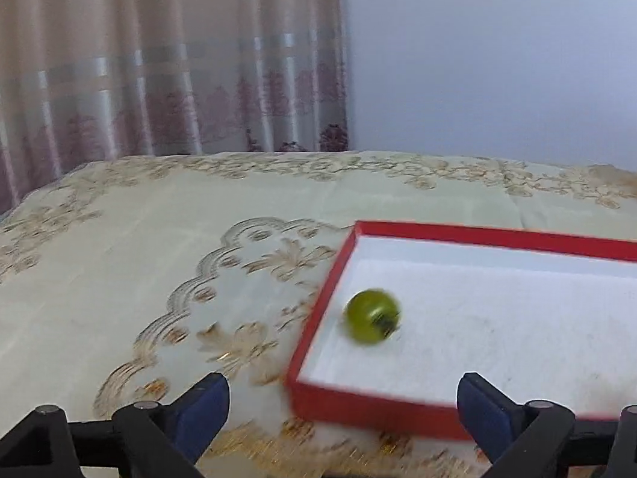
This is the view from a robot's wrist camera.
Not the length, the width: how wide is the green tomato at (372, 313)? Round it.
I'd estimate 3 cm.
